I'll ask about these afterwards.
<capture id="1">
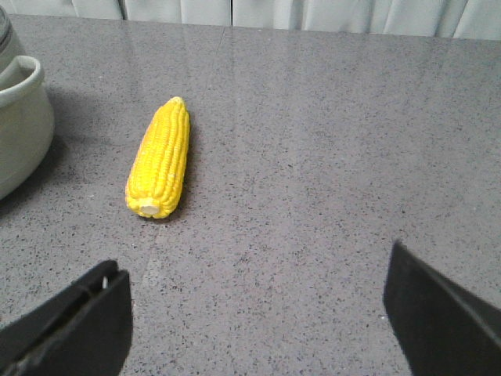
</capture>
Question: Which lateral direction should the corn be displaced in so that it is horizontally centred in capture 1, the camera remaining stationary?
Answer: right

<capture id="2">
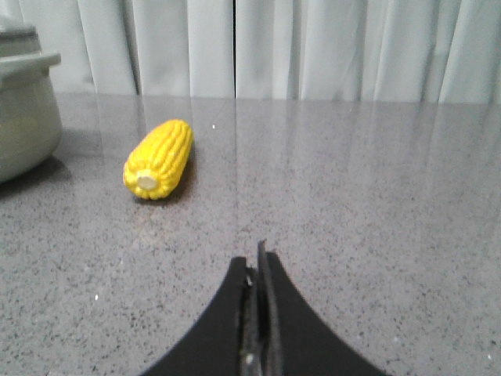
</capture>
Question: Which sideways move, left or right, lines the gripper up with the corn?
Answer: left

